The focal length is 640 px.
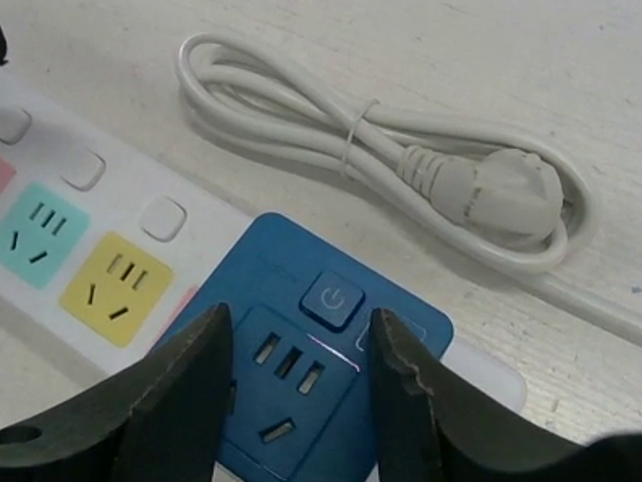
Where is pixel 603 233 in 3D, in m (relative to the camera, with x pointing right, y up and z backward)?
(0.110, 0.003, -0.245)

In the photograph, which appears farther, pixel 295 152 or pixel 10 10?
pixel 10 10

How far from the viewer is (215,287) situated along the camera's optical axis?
15.9 cm

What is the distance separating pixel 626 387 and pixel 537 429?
17.2 centimetres

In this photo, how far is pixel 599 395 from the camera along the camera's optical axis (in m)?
0.227

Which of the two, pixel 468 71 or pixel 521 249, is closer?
pixel 521 249

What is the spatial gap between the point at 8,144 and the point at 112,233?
0.211 ft

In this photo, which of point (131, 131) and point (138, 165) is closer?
point (138, 165)

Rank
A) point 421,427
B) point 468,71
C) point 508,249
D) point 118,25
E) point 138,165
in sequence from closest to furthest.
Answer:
point 421,427, point 508,249, point 138,165, point 468,71, point 118,25

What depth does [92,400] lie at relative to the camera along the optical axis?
0.090 m

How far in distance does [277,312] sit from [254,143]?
0.124 metres

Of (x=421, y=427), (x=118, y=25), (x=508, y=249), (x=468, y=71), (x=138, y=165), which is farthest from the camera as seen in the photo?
(x=118, y=25)

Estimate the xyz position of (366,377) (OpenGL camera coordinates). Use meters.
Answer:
(0.011, -0.032, -0.148)

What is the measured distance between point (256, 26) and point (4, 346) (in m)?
0.181

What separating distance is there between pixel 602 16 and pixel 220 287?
21.5 cm

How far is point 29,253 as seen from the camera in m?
0.245

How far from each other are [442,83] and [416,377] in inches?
7.86

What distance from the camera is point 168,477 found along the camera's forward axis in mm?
93

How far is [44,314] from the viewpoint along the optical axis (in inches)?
9.29

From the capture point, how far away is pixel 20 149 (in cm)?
25.9

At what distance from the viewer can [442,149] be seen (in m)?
0.237

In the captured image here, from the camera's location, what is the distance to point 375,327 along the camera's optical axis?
137mm

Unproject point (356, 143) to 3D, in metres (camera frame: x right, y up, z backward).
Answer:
(0.014, 0.038, -0.246)
